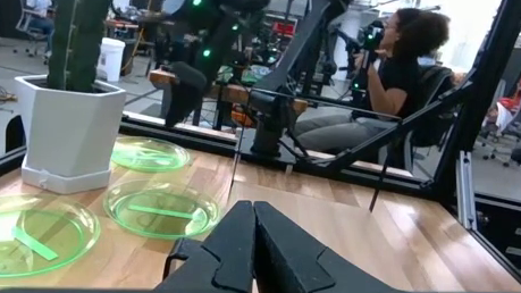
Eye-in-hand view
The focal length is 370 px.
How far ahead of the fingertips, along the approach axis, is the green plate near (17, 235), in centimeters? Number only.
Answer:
24.9
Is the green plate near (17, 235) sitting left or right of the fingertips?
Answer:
left
